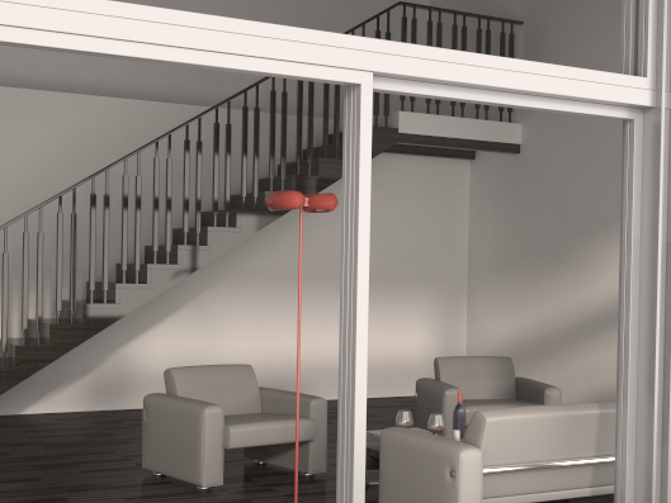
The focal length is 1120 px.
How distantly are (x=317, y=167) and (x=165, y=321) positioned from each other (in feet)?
7.03

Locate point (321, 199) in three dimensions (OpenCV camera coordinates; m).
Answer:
(-0.07, -0.26, 5.75)

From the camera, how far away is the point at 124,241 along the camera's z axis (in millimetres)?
10101

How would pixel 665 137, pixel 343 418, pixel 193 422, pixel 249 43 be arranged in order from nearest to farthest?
pixel 249 43 < pixel 343 418 < pixel 665 137 < pixel 193 422

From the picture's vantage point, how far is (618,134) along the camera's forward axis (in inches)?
414

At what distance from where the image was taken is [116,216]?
11081mm

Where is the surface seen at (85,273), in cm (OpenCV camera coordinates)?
(-235, 21, 1094)

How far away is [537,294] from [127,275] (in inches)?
163

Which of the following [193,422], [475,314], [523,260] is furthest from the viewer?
[475,314]

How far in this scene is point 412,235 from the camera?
12.5 meters

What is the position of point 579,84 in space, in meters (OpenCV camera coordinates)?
(1.12, -0.77, 5.14)

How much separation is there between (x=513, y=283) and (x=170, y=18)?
26.9ft

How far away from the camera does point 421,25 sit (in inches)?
541

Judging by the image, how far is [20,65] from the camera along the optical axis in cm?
1170

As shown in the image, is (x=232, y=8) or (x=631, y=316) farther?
(x=232, y=8)

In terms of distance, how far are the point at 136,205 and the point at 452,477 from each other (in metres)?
5.44

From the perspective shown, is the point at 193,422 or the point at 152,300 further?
the point at 152,300

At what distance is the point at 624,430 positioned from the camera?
5393mm

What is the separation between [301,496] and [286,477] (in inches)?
25.4

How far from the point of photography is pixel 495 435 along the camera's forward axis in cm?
554

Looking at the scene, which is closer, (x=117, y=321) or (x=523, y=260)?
(x=117, y=321)

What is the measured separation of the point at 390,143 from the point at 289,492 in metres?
5.02

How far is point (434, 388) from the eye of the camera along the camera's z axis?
847 centimetres
